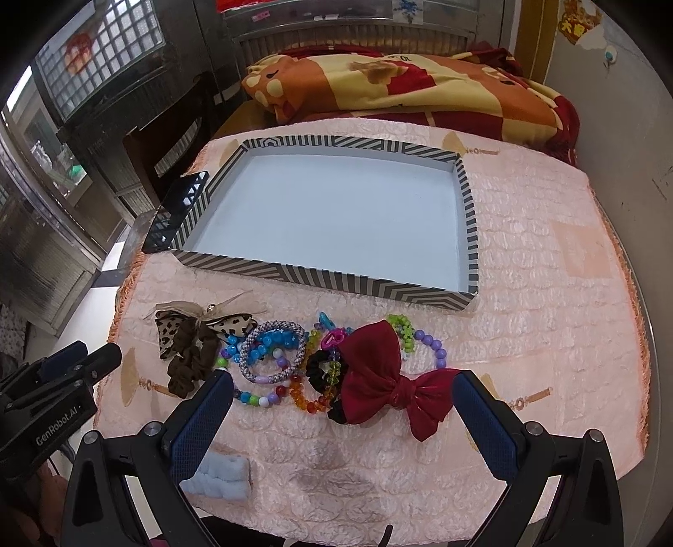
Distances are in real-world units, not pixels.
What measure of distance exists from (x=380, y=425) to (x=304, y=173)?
319 millimetres

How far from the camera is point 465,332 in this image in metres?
0.223

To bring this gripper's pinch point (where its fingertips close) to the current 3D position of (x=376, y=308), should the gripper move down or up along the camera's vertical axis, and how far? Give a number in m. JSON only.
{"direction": "up", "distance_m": 0.027}

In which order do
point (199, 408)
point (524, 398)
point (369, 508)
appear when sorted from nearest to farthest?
1. point (199, 408)
2. point (369, 508)
3. point (524, 398)

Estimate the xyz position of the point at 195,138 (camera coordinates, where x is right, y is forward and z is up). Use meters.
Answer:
(-0.377, 0.508, 0.419)

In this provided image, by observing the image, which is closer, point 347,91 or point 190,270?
point 190,270

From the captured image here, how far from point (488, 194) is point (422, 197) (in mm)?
108

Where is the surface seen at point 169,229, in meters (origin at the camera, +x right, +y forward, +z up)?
(-0.240, 0.301, 0.097)

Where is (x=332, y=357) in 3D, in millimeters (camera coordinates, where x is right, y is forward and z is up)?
(-5, 206, -48)

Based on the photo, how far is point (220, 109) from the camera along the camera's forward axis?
0.591 meters

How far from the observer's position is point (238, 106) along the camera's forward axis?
2.167 ft

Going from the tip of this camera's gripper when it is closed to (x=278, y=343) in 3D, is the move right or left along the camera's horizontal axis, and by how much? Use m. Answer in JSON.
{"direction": "left", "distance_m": 0.055}

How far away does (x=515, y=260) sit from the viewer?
9.99 inches

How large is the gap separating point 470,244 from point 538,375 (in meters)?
0.153

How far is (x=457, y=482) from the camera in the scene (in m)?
0.164

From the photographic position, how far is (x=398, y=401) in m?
0.183

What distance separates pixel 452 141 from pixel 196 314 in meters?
0.437

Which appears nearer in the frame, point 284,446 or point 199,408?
point 199,408

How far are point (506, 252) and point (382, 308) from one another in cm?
17.3

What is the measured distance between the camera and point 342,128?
0.348m

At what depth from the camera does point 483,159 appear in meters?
0.330

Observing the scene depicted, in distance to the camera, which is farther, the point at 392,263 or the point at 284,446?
the point at 392,263

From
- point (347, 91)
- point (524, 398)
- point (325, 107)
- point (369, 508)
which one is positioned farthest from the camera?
point (325, 107)

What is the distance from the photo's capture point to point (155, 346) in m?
0.234

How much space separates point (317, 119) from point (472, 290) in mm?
379

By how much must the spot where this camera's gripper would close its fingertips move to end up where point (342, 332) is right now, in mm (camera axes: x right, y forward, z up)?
(1, 85, 8)

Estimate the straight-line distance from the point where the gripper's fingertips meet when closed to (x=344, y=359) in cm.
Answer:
7.1
